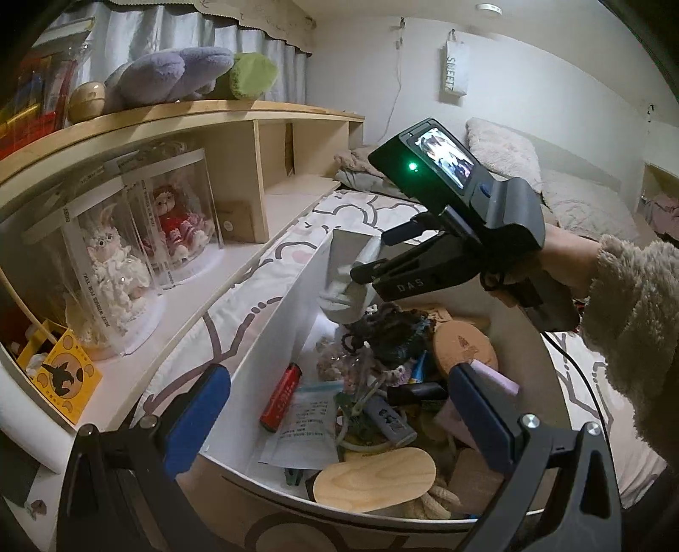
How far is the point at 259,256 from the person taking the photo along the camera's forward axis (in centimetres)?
47.7

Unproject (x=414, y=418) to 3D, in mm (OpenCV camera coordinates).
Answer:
(78, 128, 233)

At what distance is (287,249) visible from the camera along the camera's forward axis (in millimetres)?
497

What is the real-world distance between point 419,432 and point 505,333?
173 mm

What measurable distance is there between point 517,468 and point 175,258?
18.96 inches

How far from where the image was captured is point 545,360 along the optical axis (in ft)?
0.606

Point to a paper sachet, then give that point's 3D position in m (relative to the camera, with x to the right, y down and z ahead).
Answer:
(304, 429), at (-0.028, 0.119, 0.200)

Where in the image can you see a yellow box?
(64, 374)

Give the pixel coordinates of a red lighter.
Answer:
[281,397]

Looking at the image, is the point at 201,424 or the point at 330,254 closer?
the point at 201,424

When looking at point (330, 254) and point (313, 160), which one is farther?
point (313, 160)

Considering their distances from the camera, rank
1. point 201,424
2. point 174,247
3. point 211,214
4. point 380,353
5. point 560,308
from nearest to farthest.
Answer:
point 201,424
point 560,308
point 380,353
point 174,247
point 211,214

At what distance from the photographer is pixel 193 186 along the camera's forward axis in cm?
38.9

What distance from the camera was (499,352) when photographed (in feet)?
0.947

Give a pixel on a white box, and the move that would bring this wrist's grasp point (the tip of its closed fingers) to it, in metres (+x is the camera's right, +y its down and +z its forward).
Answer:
[272, 340], offset (-0.053, 0.006, 0.076)

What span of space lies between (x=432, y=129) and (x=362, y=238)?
19.6 centimetres

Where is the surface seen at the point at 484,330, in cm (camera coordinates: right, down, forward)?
(21.7, 5.8, 33.5)

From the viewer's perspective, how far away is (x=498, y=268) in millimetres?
140

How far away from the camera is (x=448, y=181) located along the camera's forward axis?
128mm

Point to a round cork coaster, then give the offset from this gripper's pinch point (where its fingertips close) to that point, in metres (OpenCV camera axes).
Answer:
(465, 348), offset (0.147, 0.031, 0.136)

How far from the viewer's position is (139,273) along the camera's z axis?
0.972 ft

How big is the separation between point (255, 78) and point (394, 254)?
1.132 ft
